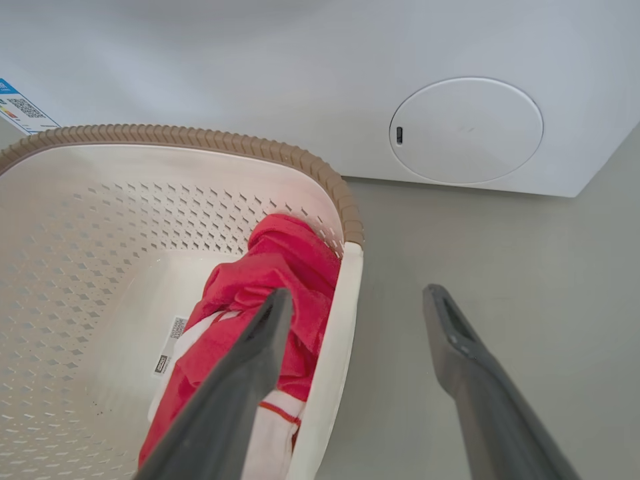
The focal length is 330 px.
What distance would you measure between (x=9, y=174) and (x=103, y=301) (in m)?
0.124

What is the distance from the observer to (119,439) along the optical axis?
0.257m

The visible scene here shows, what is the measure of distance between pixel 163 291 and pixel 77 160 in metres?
0.128

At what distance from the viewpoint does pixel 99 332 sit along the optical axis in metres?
0.302

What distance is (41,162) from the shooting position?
0.805ft

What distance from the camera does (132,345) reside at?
30.0 cm

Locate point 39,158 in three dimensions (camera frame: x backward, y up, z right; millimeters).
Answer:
(-242, 56, -192)

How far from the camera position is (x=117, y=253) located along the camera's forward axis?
0.311 meters

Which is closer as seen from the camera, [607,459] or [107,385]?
[607,459]

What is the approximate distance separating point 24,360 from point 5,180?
0.442 feet

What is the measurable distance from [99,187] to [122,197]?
0.017 metres

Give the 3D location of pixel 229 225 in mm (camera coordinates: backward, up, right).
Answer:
(-282, 12, -75)

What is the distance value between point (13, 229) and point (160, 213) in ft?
0.319

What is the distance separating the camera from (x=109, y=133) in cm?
23.6

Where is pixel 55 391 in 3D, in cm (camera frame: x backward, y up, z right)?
(-26.7, -12.1, -21.2)

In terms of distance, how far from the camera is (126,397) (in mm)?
278

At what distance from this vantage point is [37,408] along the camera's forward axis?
25.1 cm

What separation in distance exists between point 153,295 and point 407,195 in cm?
27.3

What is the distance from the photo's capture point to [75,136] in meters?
0.240
